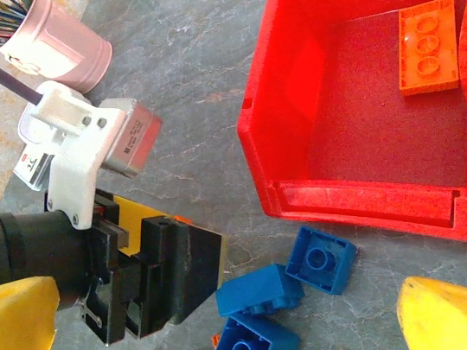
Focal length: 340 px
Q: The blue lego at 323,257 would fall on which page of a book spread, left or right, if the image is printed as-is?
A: Right.
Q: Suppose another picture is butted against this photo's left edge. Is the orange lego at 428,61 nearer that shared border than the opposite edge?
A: No.
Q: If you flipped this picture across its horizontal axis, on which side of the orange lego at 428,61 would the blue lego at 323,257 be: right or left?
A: Left.
